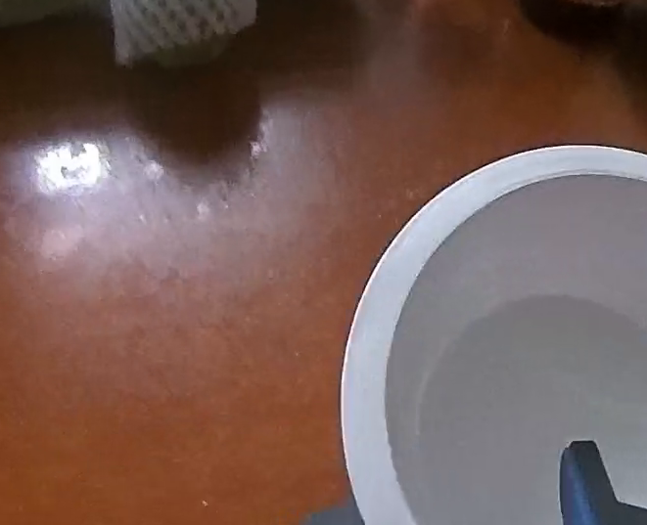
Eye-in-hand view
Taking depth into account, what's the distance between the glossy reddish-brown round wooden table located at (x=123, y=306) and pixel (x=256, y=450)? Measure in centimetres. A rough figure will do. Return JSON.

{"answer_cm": 6}

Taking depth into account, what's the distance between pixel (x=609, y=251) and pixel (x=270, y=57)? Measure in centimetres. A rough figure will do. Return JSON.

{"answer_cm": 18}

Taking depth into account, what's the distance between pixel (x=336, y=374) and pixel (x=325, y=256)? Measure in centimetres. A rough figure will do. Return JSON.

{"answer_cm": 4}

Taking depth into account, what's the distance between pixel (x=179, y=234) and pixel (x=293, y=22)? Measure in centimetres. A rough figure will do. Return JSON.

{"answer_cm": 13}

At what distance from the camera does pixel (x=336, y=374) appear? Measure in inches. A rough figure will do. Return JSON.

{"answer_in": 7}

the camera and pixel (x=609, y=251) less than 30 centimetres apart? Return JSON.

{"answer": true}

